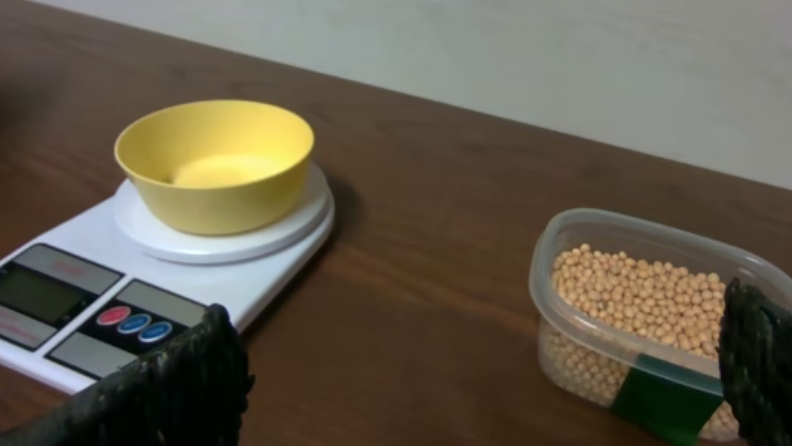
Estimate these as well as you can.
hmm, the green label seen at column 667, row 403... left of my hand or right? right
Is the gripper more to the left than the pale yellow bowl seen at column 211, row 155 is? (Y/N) N
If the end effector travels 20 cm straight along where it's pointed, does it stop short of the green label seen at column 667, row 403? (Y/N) N
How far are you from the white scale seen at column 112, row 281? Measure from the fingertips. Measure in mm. 284 mm
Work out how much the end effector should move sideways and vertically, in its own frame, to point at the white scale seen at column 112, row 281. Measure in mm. left 212 mm, down 104 mm
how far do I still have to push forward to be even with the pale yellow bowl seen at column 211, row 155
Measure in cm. 26.3 cm
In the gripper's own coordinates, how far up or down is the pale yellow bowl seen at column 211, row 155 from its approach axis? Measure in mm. down 65 mm
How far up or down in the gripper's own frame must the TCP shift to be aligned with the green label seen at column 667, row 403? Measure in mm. down 133 mm
